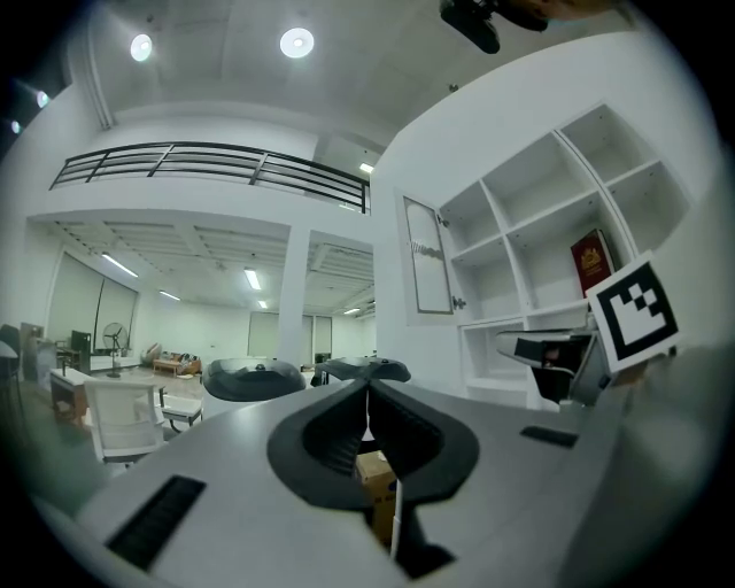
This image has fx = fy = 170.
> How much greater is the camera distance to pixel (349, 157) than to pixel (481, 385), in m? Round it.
3.0 metres, approximately.
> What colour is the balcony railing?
The balcony railing is black.
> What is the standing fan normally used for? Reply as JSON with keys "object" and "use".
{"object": "standing fan", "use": "moving air to cool people or a room"}
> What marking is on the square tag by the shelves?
A blocky black-and-white marker pattern
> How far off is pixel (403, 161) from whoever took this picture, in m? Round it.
It's 1.7 metres away.
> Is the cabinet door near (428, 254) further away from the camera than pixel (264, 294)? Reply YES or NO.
NO
